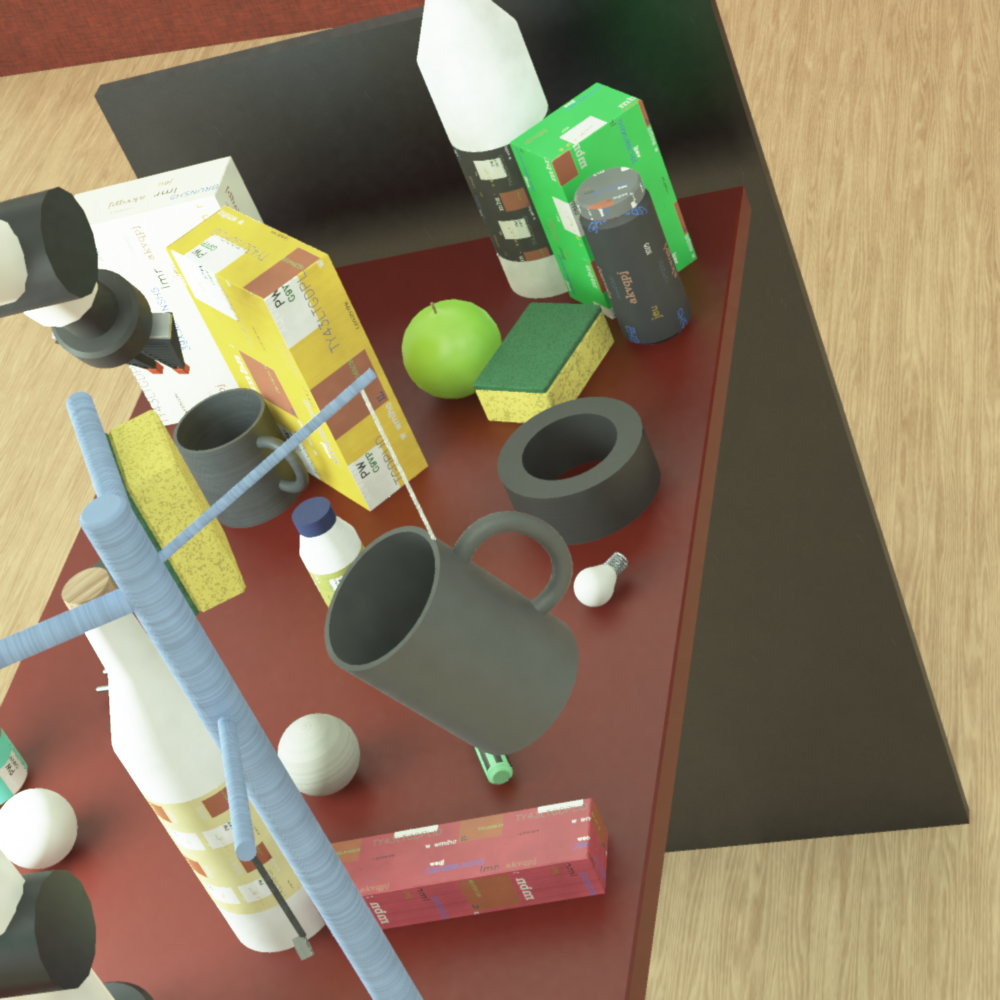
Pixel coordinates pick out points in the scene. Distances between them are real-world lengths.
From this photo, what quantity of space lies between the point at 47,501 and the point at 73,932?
2476mm

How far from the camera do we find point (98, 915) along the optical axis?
58.84 inches

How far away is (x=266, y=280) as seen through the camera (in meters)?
1.63

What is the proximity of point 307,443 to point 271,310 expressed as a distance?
17.1 centimetres

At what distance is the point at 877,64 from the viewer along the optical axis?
385.2 cm

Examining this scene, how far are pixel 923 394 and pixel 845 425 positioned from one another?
1.01m

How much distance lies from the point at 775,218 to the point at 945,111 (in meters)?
1.79

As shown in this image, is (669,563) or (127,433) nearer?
(127,433)

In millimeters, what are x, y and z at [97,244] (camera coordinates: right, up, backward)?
(-338, 215, -1817)

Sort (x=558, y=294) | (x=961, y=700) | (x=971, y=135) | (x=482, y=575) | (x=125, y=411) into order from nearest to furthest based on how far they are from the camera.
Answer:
(x=482, y=575) < (x=558, y=294) < (x=961, y=700) < (x=971, y=135) < (x=125, y=411)

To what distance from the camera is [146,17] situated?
4910mm

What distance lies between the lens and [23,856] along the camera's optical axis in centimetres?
151.8

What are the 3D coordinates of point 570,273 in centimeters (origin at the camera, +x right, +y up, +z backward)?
(6.0, 19.3, -184.1)

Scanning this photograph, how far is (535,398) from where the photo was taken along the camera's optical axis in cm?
172.7

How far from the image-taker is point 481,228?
2.05m

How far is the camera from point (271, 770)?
104.0cm
